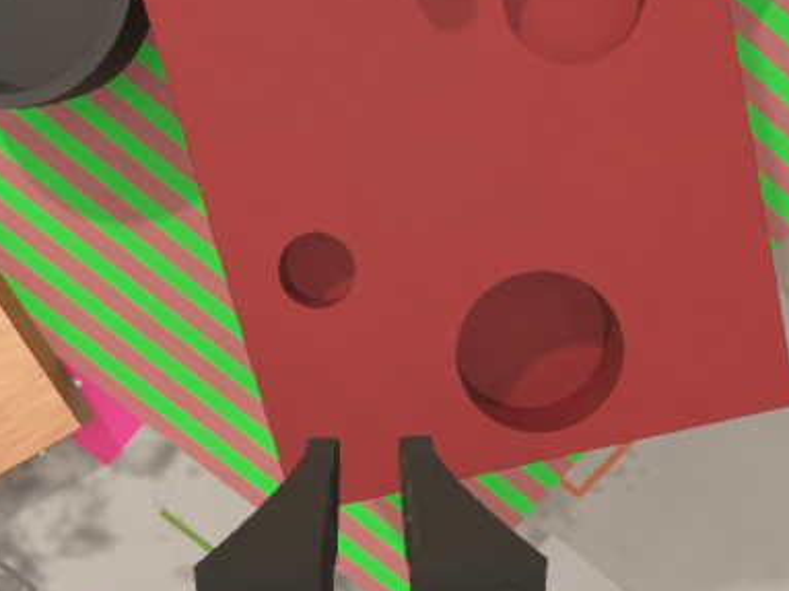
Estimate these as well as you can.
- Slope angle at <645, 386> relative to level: 0°
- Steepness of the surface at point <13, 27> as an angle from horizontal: 0°
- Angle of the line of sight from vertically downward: 10°
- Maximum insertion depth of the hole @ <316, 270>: 0.010 metres
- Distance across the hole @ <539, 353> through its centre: 0.035 metres
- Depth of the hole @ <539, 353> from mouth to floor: 0.018 metres
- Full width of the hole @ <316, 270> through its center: 0.016 metres
